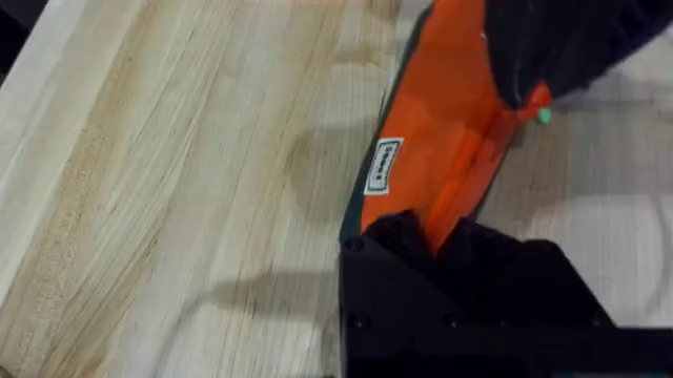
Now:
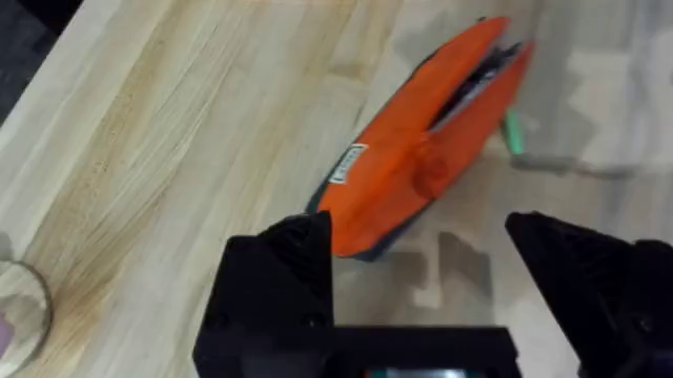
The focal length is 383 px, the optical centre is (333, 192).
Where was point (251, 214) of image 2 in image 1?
[270, 248]
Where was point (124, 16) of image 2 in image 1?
[83, 37]
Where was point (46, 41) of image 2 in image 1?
hidden
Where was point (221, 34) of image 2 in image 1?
[200, 39]
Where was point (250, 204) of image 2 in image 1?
[267, 234]
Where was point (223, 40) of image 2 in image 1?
[203, 45]
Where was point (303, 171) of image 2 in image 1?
[325, 183]
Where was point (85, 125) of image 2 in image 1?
[48, 170]
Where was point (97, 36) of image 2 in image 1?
[52, 64]
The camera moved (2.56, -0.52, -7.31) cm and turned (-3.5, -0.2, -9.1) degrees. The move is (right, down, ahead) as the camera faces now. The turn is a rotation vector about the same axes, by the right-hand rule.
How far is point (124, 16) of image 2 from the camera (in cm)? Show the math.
Same point in image 1: (83, 37)
Lens distortion: small
With the camera's turn undone = (83, 37) rotated by (3.5, 0.2, 9.1) degrees = (108, -30)
Parallax in y = -30 - 16 = -46 px
Pixels from centre = -30 - 192 = -222 px
Depth = (focal length * move down - pixels from centre * move ahead) / parallax = (383 * (-0.52) - (-222) * (-7.31)) / (-46) = (-199.16 - 1622.82) / (-46) = -1821.98 / (-46) = 39.6 cm
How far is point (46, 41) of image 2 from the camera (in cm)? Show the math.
Same point in image 1: hidden, so can't triangulate
Estimated depth ~ 142.1 cm
